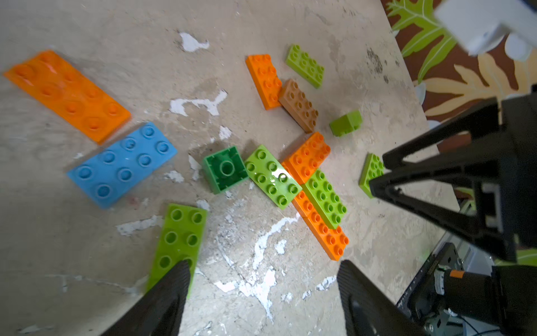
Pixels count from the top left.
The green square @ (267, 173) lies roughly 10.7 centimetres from the fingertips.
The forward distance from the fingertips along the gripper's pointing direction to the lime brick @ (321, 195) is 12.0 centimetres.
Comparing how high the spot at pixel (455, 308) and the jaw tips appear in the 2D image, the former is lower.
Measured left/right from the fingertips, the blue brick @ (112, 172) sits 11.1 centimetres left.
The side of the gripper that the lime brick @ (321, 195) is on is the right.
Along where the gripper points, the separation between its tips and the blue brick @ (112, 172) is 5.8 centimetres.
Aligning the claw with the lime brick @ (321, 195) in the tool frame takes 6.5 centimetres right and 4.1 centimetres down.
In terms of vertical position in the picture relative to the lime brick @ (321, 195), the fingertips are further down.
